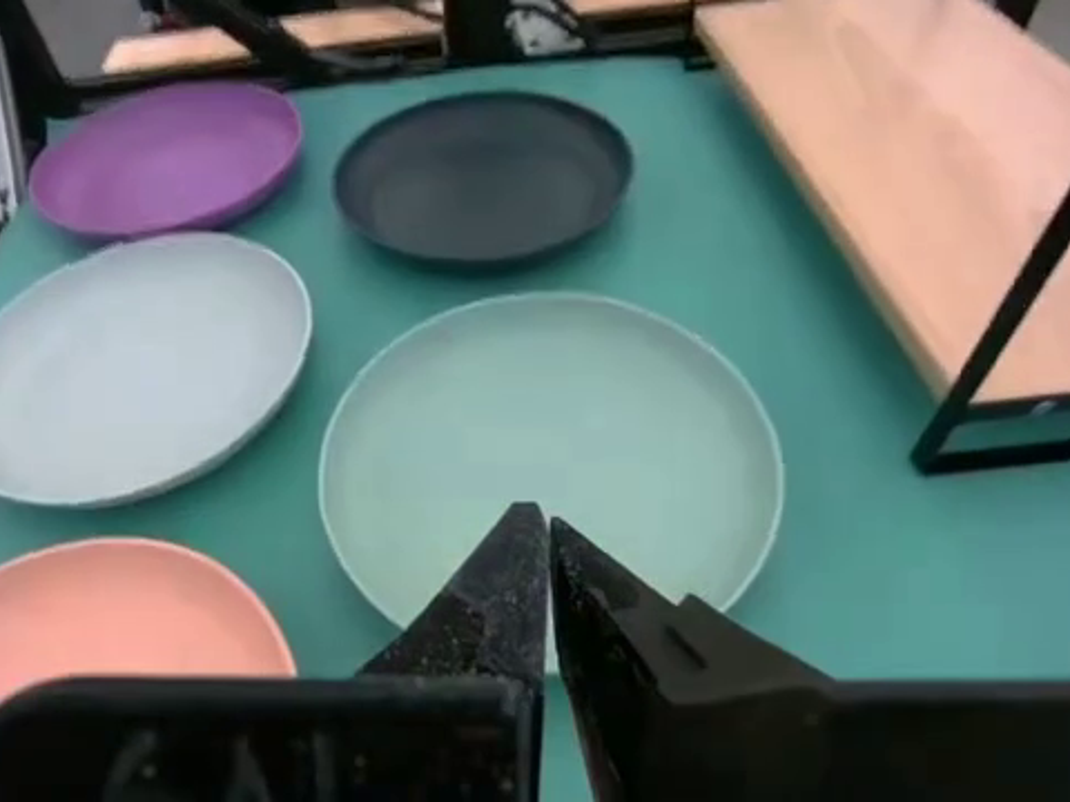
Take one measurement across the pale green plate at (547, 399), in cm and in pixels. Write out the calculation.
Actual size: about 19.5 cm
Opposite edges: (322, 467), (776, 442)
Apparent size = sqrt((776 - 322)^2 + (467 - 442)^2) = 455 px
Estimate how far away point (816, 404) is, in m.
0.35
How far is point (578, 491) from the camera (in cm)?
32.5
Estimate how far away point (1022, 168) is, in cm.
38.0
